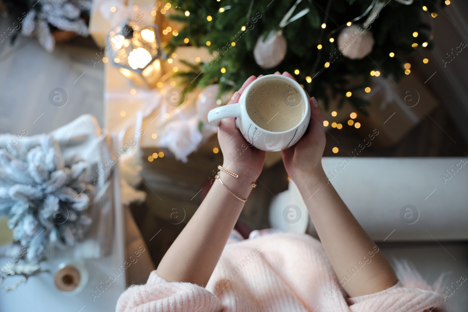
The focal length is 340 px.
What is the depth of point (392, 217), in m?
0.567
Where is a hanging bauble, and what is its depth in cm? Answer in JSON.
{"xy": [270, 50], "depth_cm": 54.3}
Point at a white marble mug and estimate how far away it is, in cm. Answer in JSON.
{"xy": [254, 129], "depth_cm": 39.2}
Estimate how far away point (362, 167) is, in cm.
59.1
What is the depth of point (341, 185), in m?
0.585
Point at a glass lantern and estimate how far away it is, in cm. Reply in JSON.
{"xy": [136, 52], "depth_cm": 69.0}
